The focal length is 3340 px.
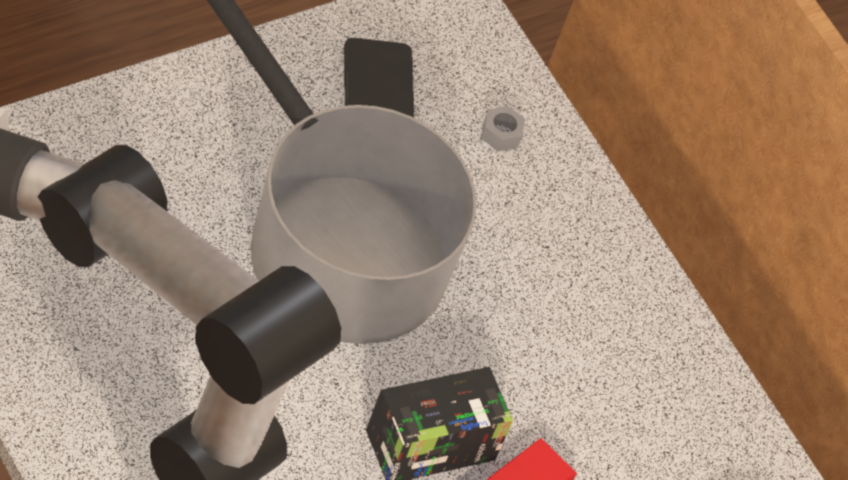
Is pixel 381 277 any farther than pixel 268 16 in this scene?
No

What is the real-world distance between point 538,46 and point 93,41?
0.588 meters

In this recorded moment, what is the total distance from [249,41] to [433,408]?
1.329 feet

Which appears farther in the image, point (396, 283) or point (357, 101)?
point (357, 101)

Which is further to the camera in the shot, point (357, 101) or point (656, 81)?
point (656, 81)

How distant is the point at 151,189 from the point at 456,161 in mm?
345

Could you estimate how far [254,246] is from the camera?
3178 millimetres

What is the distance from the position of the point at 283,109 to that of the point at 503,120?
275 mm

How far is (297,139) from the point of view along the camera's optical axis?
10.419ft

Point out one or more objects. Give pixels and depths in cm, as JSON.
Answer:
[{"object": "box", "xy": [438, 424], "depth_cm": 304.6}]

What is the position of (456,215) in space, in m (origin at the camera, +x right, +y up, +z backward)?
(0.031, 0.023, -3.202)

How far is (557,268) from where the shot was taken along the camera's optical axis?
326.8cm

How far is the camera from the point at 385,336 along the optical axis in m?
3.168

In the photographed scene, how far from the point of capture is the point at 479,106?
3.362 metres

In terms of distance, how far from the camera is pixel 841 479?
3515mm

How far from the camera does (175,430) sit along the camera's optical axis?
2805mm

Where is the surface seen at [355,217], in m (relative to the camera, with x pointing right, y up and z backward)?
(-0.067, 0.022, -3.247)

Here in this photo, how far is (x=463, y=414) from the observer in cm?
305.8
